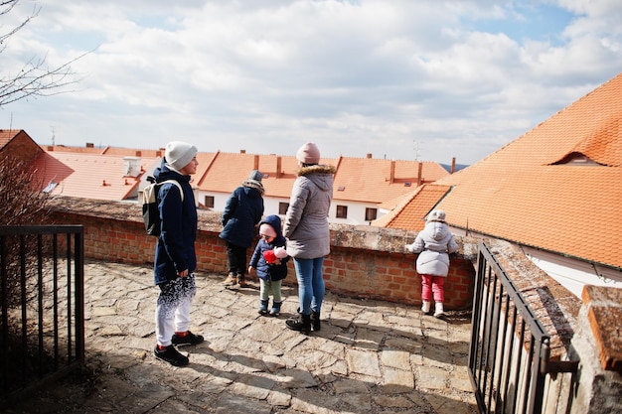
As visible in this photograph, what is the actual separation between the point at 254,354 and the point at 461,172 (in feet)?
88.4

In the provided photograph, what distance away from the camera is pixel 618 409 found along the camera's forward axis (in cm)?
154

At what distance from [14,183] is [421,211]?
22.5m

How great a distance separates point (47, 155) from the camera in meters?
38.2

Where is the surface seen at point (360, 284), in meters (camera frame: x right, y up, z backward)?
(0.61, -0.96, -5.18)

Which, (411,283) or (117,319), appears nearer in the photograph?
(117,319)

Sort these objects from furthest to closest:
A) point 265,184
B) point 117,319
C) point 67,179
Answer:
point 265,184 > point 67,179 > point 117,319

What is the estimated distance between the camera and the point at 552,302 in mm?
2447

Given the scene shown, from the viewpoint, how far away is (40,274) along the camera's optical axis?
2.61m

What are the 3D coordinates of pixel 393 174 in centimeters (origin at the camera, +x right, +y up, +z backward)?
(971, 384, -4903)

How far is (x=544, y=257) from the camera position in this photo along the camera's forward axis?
61.7ft

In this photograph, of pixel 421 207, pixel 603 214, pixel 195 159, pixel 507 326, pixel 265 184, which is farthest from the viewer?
pixel 265 184

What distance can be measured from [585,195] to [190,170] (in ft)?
73.3

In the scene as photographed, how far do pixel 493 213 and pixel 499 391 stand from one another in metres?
21.1

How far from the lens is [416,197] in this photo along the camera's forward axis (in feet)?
83.3

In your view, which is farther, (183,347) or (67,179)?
(67,179)

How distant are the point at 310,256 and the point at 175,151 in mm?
1544

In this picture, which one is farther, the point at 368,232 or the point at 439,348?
the point at 368,232

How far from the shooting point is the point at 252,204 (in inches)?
205

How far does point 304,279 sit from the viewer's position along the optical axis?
402cm

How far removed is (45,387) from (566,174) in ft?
81.5

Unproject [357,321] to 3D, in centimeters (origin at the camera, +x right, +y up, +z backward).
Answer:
(49, -121, -443)

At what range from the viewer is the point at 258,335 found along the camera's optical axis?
392 cm
